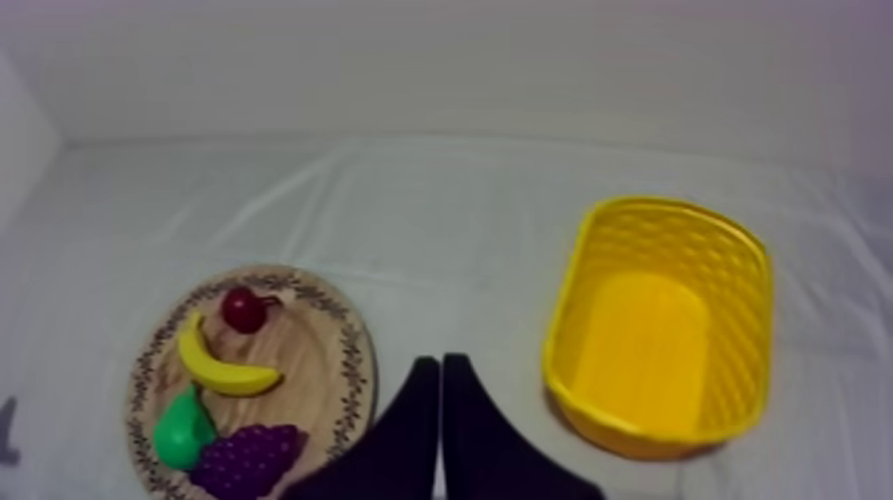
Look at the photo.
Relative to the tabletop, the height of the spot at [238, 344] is 0.0 centimetres.
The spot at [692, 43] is 15.3 centimetres above the tabletop.
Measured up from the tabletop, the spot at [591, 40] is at 14.5 centimetres.
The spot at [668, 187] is 0.0 centimetres above the tabletop.
